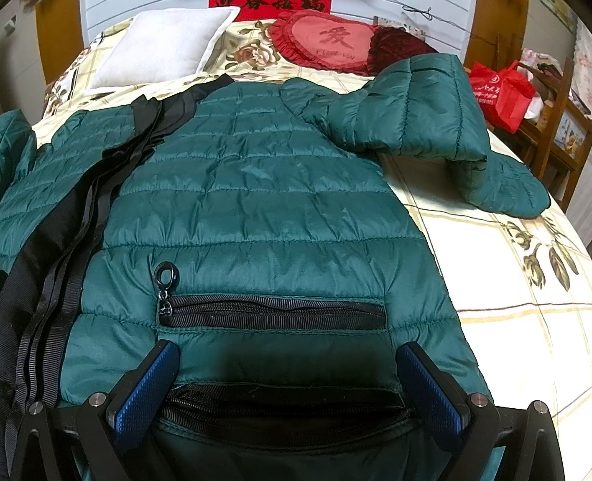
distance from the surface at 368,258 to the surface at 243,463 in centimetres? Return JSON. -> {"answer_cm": 10.4}
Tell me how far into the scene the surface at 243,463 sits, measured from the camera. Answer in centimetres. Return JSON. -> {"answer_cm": 6.0}
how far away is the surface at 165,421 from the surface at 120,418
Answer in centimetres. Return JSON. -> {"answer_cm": 2.6}
